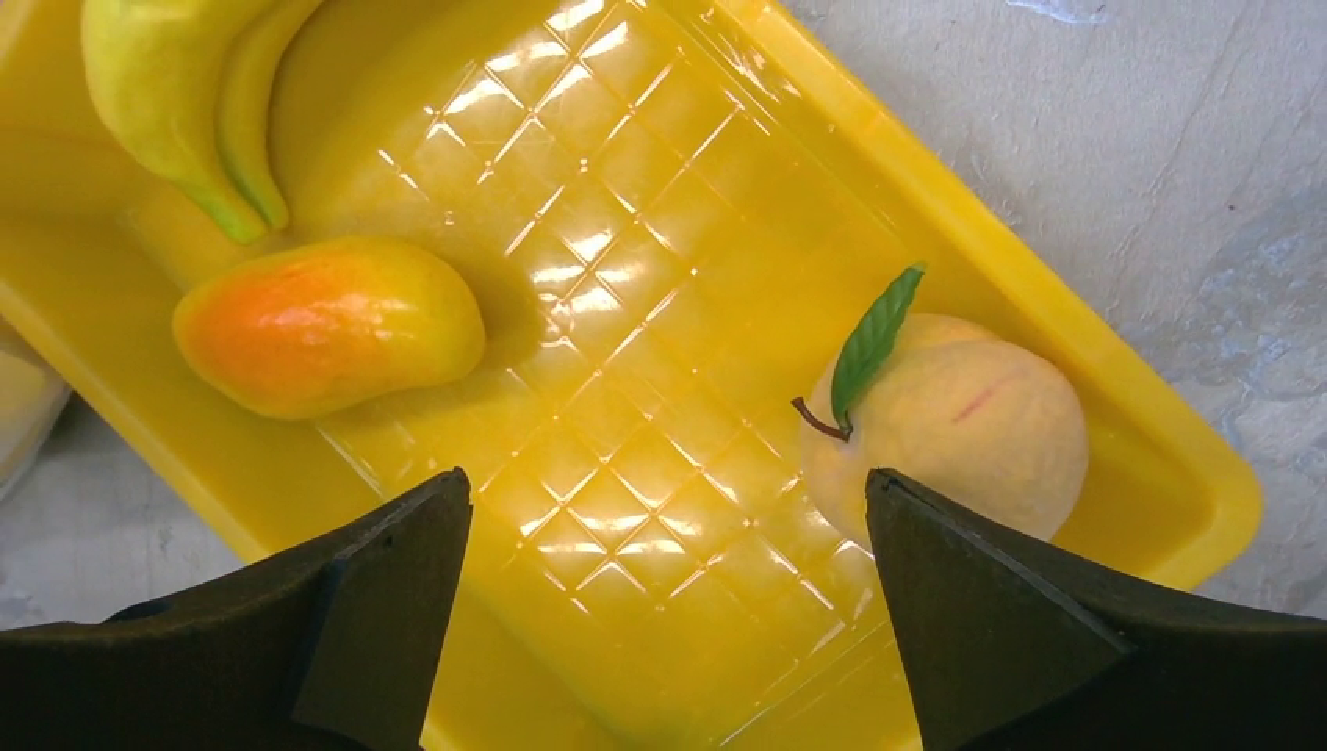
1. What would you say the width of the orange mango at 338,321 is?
~5.6 cm
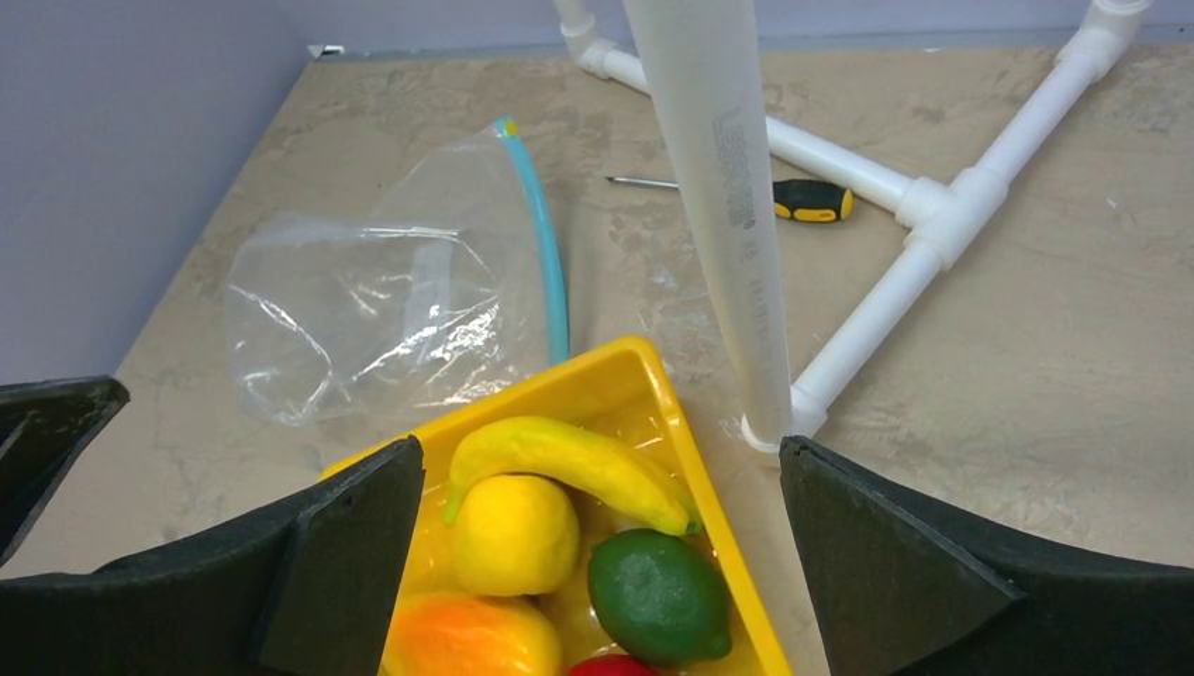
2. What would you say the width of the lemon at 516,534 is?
~7.4 cm
